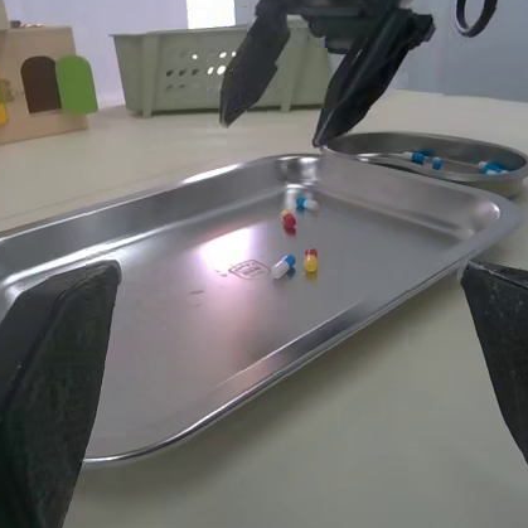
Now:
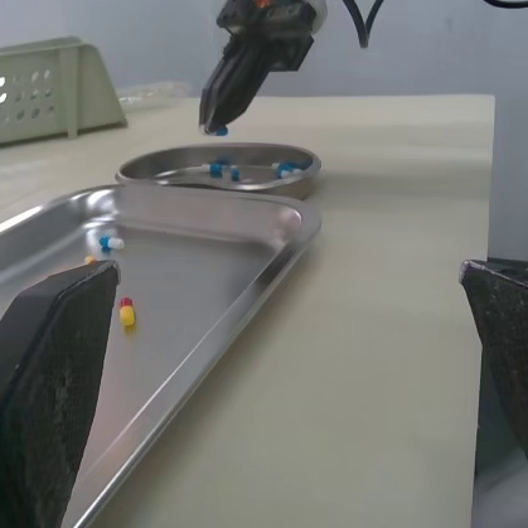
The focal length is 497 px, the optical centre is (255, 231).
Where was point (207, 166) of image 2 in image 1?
[409, 154]
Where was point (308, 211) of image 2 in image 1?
[509, 208]
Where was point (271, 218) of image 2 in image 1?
[467, 208]
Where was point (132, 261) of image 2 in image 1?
[323, 224]
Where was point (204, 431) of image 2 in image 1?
[362, 371]
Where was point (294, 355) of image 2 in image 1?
[463, 335]
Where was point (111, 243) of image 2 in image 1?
[306, 204]
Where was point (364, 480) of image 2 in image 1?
[512, 458]
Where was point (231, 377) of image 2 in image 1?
[396, 336]
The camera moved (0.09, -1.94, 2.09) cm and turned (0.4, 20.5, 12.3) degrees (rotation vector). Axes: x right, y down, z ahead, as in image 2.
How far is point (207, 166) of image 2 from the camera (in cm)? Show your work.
Match in image 1: (409, 154)
Lens distortion: small
Corrected for the turn = (409, 154) rotated by (-0.4, -20.5, -12.3) degrees = (209, 149)
Parallax in y = 149 − 166 = -17 px
Pixels from centre = 149 − 231 = -82 px
Depth = (focal length × move down − pixels from centre × move ahead) ÷ parallax = (497 × (-1.94) − (-82) × 2.09) ÷ (-17) = (-964.18 − (-171.38)) ÷ (-17) = -792.8 ÷ (-17) = 46.6 cm
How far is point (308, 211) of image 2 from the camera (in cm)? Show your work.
Match in image 1: (509, 208)
Lens distortion: small
Corrected for the turn = (509, 208) rotated by (-0.4, -20.5, -12.3) degrees = (304, 183)
Parallax in y = 183 − 211 = -28 px
Pixels from centre = 183 − 231 = -48 px
Depth = (focal length × move down − pixels from centre × move ahead) ÷ parallax = (497 × (-1.94) − (-48) × 2.09) ÷ (-28) = (-964.18 − (-100.32)) ÷ (-28) = -863.86 ÷ (-28) = 30.9 cm
